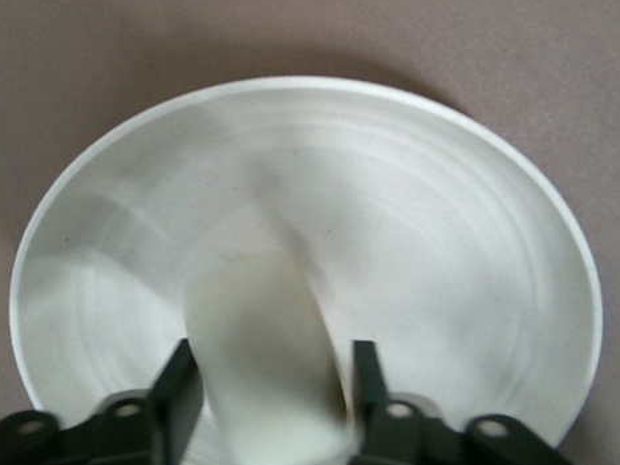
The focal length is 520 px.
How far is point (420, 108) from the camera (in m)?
0.147
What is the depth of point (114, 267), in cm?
17.8
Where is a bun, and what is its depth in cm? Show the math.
Pixel: (263, 366)
Edge pixels: (203, 387), (330, 337)
Apparent size = √((330 - 203)² + (387 - 337)²) = 136 px
Physical size ≈ 3.9 cm
Depth = focal length × physical size / apparent size = 520 × 3.9 / 136 = 14.9 cm
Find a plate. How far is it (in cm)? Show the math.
Pixel: (410, 199)
Edge pixels: (20, 243), (595, 267)
Apparent size = √((595 - 20)² + (267 - 243)²) = 576 px
Physical size ≈ 17.7 cm
Depth = focal length × physical size / apparent size = 520 × 17.7 / 576 = 16.0 cm
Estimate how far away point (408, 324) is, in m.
0.183
